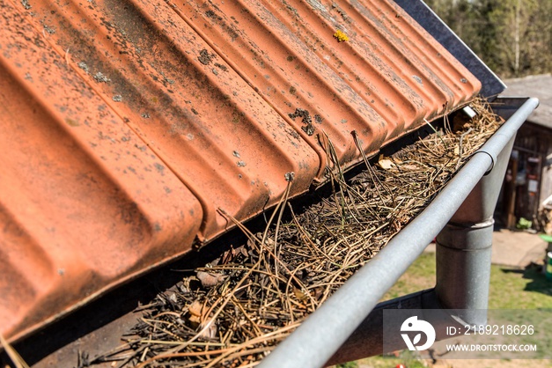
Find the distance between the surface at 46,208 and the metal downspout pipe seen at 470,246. It comes to 69.5 cm.
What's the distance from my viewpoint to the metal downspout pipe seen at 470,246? Depth: 107.4 cm.
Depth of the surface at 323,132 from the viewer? It's roughly 81.1 cm from the lens.
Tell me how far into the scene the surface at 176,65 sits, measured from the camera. Somewhere near 75.5 cm.
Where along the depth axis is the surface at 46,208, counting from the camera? Estimated at 60.8 cm.
